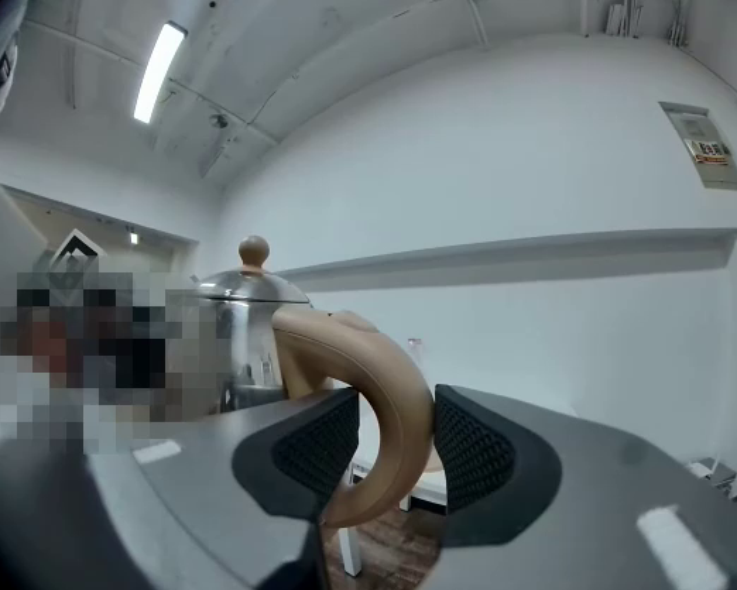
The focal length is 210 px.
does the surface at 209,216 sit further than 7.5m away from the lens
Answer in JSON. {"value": false}
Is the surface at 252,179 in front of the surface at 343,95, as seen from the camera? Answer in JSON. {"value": false}
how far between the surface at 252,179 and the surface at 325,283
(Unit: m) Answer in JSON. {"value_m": 2.07}
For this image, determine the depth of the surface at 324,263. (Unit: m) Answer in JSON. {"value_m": 1.33}
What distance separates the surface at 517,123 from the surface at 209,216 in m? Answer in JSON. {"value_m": 4.05}
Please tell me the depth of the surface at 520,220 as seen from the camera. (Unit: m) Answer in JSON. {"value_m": 0.70}
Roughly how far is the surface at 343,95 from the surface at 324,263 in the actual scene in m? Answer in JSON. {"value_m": 1.68}
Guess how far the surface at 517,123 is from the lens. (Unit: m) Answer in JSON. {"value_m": 0.72}
